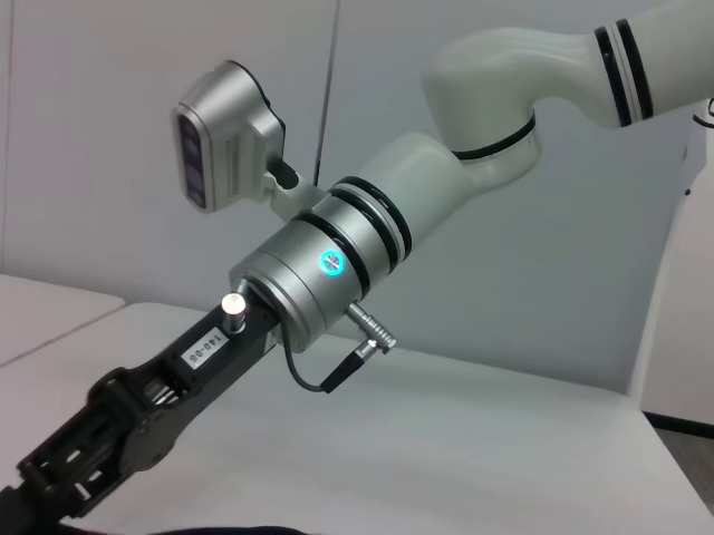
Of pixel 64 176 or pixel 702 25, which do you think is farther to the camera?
pixel 64 176

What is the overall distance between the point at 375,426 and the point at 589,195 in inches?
14.34

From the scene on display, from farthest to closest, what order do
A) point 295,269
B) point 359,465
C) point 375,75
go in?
point 375,75 > point 359,465 > point 295,269

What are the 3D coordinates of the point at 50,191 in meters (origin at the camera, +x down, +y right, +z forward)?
(-0.099, -0.364, 0.836)

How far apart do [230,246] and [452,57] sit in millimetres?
459

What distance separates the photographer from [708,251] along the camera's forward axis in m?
2.254

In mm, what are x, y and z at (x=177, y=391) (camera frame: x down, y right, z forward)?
(59, -84, 334)

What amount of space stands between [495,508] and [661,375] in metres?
2.124

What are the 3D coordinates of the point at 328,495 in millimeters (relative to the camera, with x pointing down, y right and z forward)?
(152, -14, 463)

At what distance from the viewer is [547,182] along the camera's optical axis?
2.465ft

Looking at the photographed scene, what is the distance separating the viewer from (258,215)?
807 mm

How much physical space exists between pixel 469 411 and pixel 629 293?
0.257 metres

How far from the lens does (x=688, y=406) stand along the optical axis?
93.45 inches

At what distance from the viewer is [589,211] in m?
0.751

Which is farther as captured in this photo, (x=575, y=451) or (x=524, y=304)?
(x=524, y=304)

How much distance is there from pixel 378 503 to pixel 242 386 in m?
0.205

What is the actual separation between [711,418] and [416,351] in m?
2.006

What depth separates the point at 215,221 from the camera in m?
0.814

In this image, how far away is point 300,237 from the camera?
383 mm

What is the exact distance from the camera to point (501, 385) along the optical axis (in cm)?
72.5

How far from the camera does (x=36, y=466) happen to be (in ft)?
0.992

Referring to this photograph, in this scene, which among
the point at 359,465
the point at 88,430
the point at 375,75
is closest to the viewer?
the point at 88,430

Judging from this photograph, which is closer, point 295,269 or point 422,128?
point 295,269
